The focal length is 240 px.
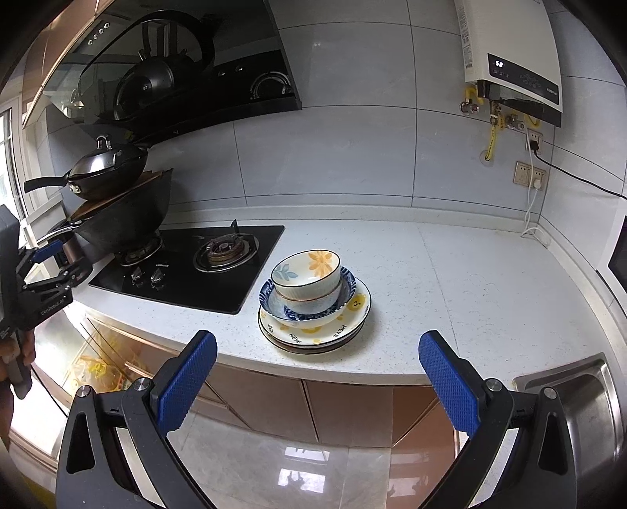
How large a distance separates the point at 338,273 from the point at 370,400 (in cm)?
28.3

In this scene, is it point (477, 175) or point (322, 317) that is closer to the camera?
point (322, 317)

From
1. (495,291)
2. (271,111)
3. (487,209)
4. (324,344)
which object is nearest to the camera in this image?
(324,344)

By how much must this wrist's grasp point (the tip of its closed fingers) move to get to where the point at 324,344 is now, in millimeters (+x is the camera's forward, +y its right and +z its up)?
(209, 14, -80)

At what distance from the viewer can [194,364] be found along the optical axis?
0.086m

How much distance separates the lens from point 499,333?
36.7 centimetres

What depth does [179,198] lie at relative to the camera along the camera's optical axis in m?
0.874

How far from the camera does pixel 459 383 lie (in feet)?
0.224

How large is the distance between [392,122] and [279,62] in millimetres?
368

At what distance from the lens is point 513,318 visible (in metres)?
0.388

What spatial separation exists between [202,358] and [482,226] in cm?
92.4

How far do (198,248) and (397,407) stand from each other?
28.69 inches

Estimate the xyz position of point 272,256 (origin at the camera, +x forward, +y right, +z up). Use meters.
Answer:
(0.651, -0.115, 0.022)

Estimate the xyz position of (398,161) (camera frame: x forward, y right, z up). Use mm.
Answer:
(672, 262, 323)

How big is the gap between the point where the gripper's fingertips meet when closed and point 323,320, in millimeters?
234

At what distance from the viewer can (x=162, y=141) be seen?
0.672 metres

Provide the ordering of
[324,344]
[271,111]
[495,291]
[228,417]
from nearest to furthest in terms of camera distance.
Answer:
[324,344], [495,291], [271,111], [228,417]

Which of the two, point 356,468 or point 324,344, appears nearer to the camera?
point 324,344

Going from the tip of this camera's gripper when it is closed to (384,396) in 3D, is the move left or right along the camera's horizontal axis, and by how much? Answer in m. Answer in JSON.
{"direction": "right", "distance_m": 0.137}

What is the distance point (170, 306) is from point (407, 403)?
0.587m

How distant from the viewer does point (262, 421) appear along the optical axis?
72.0 centimetres

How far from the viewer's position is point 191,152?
0.748m

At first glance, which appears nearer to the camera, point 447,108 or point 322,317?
point 322,317

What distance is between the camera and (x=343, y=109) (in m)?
0.605

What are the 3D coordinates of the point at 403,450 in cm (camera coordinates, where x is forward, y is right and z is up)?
(61.9, 31.2, -65.5)

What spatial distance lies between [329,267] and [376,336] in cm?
15.2

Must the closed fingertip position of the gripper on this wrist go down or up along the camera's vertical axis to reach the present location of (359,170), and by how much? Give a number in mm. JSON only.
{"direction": "up", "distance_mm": 333}
